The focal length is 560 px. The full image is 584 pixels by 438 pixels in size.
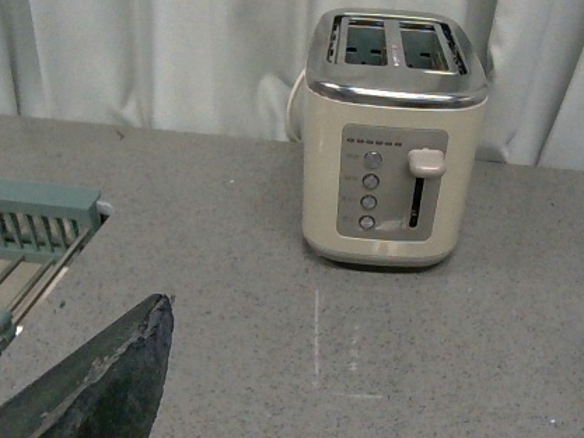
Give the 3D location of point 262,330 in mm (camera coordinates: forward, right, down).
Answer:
(466, -23, 92)

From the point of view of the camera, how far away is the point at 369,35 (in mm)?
584

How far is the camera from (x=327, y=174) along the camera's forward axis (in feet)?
1.534

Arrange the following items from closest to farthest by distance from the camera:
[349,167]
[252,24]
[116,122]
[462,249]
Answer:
[349,167], [462,249], [252,24], [116,122]

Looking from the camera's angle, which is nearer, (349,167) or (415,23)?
(349,167)

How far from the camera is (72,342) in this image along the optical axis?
46.2 centimetres

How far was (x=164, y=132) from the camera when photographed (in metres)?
0.781

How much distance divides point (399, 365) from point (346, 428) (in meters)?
0.073

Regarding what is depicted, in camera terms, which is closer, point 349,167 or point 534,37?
point 349,167

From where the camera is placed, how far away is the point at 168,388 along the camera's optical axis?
16.51 inches

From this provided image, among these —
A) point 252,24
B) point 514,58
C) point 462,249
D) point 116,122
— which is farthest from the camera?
point 116,122

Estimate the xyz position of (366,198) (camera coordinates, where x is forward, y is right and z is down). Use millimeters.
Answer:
(468, 63, -18)

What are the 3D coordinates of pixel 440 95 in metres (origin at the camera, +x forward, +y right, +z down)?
(0.413, 0.112, -0.093)

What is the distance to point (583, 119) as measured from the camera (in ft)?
2.117

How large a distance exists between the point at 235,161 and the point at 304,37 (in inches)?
6.94

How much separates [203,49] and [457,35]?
32.8cm

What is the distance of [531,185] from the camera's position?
664 mm

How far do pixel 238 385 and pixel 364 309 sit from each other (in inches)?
5.09

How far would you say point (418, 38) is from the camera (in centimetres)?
56.0

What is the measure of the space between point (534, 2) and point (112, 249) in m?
0.504

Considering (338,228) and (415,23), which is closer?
(338,228)

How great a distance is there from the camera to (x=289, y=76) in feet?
2.378

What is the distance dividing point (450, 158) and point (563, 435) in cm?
22.1
